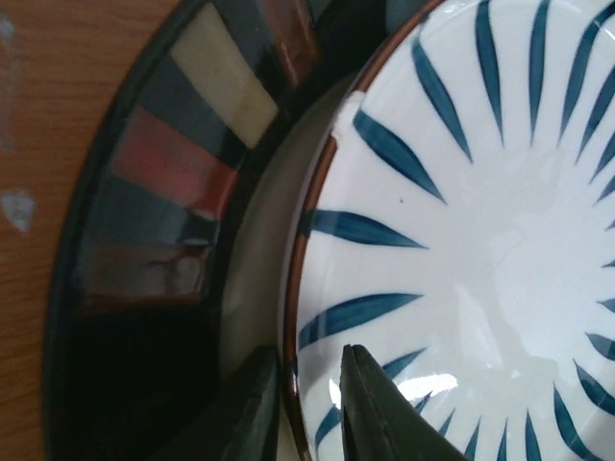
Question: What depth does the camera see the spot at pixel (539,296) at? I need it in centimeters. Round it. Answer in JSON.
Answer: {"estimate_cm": 14}

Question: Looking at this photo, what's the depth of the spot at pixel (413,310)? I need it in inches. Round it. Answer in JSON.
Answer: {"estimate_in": 5}

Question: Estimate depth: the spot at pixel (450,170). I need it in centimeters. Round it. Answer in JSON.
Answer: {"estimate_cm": 12}

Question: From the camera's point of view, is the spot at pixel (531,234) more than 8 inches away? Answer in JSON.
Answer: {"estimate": false}

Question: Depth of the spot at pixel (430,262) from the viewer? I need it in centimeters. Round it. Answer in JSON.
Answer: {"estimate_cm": 12}

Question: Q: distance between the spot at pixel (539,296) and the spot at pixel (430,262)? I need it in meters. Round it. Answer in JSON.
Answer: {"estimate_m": 0.06}

